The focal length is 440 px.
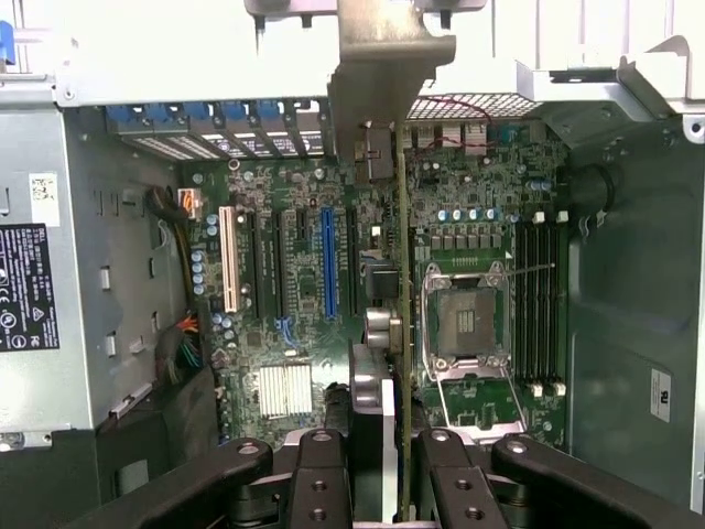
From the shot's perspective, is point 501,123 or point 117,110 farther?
point 501,123

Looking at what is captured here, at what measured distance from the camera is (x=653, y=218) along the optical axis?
0.263m

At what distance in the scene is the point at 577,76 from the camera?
0.750 feet

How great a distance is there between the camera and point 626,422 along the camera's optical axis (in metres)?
0.304

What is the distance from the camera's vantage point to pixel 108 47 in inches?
14.28

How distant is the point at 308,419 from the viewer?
37.5cm

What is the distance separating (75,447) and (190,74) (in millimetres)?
198

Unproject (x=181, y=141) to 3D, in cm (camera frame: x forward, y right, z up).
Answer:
(27.7, -10.9, 8.2)

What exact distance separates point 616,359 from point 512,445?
10.34 inches

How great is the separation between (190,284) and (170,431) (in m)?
0.131

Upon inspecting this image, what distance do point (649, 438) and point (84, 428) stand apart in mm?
338

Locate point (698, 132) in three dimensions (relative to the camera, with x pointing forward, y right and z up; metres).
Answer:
(0.220, 0.178, 0.070)

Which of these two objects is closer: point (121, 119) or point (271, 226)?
point (121, 119)

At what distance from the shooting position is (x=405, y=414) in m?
0.114

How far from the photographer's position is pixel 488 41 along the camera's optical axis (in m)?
0.373

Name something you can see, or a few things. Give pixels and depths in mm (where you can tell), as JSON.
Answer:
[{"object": "gpu", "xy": [404, 332]}, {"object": "CPU socket", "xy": [468, 320], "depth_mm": 373}]

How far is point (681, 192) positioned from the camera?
0.780ft

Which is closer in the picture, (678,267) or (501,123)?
(678,267)
